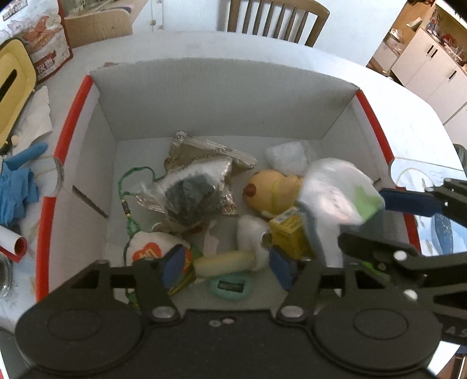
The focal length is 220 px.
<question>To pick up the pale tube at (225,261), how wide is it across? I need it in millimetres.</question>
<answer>I'd put it at 18 mm.</answer>
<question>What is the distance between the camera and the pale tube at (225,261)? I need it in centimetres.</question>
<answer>Around 16.8 cm.</answer>
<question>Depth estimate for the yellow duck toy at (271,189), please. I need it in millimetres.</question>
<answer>192 mm.</answer>
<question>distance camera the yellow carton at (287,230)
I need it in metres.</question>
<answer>About 0.165 m from the camera.</answer>
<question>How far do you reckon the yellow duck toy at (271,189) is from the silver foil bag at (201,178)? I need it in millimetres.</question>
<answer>Roughly 65 mm.</answer>
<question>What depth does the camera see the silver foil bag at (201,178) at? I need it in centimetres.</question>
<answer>Roughly 16.6 cm from the viewpoint.</answer>
